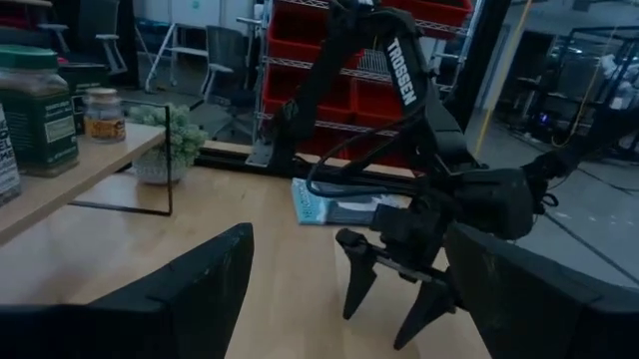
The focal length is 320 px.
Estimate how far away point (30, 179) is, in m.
0.28
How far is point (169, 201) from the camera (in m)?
0.52
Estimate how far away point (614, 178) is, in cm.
436.9
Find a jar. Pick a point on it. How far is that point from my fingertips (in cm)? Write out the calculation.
Where the fingertips would meet: at (351, 239), depth ≈ 11.0 cm
Jar: at (105, 131), depth ≈ 37.4 cm
Ahead = object depth - fingertip depth = 37.4 - 11.0 = 26.4 cm
Right of the fingertips ≈ -26.2 cm
Down from the fingertips ≈ -8.0 cm
Total distance = sqrt(ahead^2 + right^2 + down^2) = sqrt(26.4^2 + (-26.2)^2 + (-8.0)^2) = 38.0 cm
